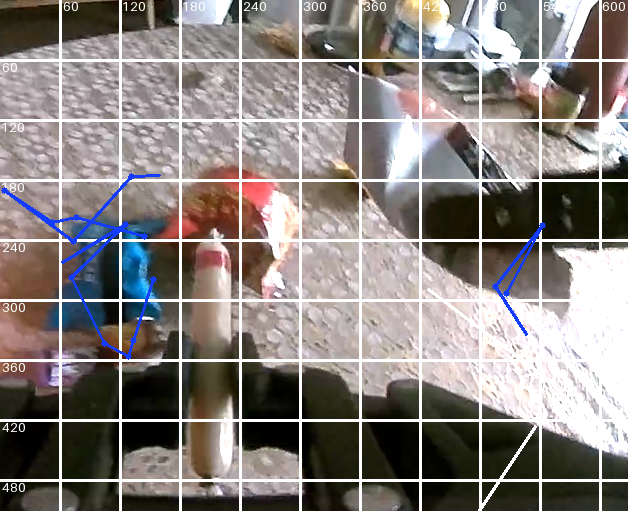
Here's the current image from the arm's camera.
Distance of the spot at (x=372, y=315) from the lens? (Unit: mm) About 397 millimetres
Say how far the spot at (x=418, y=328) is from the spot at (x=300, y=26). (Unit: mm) About 544 millimetres
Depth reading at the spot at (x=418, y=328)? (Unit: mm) About 400 millimetres
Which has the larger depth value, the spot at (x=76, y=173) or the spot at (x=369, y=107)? The spot at (x=76, y=173)
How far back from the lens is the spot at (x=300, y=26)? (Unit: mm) About 767 millimetres
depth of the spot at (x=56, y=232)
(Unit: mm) About 369 millimetres
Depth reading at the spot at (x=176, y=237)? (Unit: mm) About 341 millimetres
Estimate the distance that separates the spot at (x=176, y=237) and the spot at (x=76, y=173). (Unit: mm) About 144 millimetres
